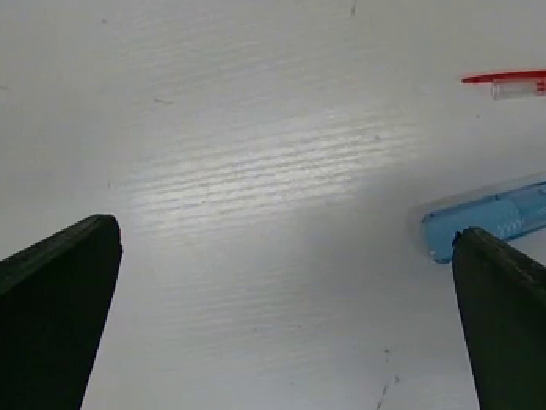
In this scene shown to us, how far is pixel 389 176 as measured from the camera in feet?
1.068

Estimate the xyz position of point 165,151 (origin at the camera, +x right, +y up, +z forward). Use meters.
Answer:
(-0.060, 0.030, 0.347)

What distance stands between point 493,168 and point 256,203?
0.127 metres

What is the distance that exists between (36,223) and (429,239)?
8.69 inches

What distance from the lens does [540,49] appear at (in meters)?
0.309

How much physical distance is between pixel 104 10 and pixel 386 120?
17.2 centimetres

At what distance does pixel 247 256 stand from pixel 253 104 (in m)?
0.083

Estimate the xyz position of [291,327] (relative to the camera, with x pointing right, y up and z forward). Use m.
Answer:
(0.010, -0.066, 0.339)

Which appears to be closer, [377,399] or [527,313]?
[527,313]

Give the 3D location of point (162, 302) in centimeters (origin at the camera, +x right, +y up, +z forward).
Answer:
(-6.1, -5.4, 35.1)

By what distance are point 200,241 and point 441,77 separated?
6.22 inches

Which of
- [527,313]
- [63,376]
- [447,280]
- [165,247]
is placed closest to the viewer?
[527,313]

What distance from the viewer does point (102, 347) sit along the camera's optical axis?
358mm

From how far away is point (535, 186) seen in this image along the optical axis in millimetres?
308

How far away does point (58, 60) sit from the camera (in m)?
0.356

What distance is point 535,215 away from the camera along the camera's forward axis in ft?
0.988

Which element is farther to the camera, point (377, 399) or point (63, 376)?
point (377, 399)

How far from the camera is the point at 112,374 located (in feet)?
1.174

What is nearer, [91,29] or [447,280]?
[447,280]

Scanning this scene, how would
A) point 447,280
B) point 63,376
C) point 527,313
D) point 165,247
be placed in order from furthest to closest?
point 165,247, point 447,280, point 63,376, point 527,313

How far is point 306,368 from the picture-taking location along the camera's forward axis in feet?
1.110

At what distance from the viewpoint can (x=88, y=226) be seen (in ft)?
0.460

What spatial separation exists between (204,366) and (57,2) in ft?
0.733
